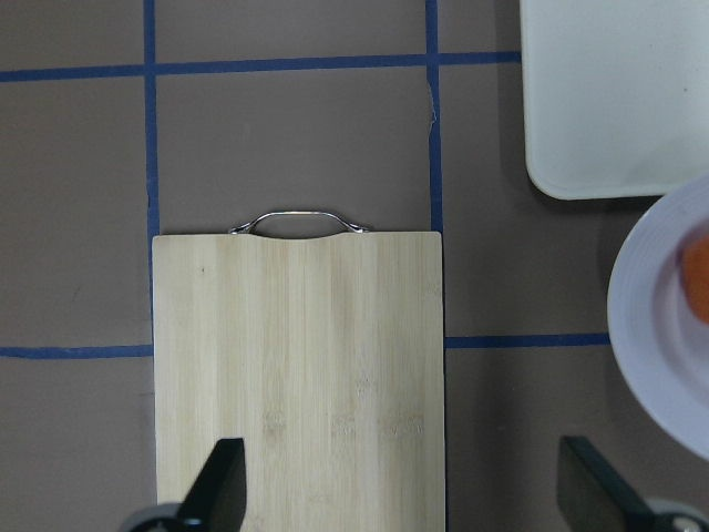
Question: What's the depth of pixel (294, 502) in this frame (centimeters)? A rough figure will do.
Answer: 43 cm.

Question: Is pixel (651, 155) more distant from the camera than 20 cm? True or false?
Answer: True.

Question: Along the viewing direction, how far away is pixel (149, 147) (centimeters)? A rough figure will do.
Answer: 44 cm.

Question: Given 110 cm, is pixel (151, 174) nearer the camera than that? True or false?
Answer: True.

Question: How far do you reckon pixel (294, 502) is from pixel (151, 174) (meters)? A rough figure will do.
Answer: 0.30 m.

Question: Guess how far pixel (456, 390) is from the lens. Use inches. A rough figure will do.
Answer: 17 in.

